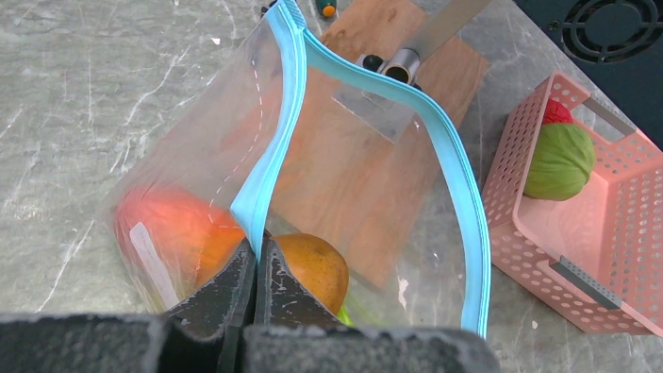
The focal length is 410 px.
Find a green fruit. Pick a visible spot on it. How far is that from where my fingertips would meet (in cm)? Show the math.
Where the fingertips would meet: at (263, 247), depth ≈ 14.9 cm
Green fruit: at (562, 162), depth ≈ 48.4 cm
Forward = object depth − fingertip depth = 48.4 − 14.9 = 33.5 cm
Right of the fingertips ≈ 34.6 cm
Down from the fingertips ≈ -6.1 cm
Distance = √(forward² + right² + down²) = √(33.5² + 34.6² + (-6.1)²) = 48.5 cm
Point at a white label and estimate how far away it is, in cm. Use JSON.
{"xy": [162, 276], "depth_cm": 32.6}
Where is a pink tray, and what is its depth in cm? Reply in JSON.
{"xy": [582, 247], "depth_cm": 54.1}
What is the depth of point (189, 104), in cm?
44.1
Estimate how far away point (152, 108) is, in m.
0.424
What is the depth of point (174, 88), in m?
0.442
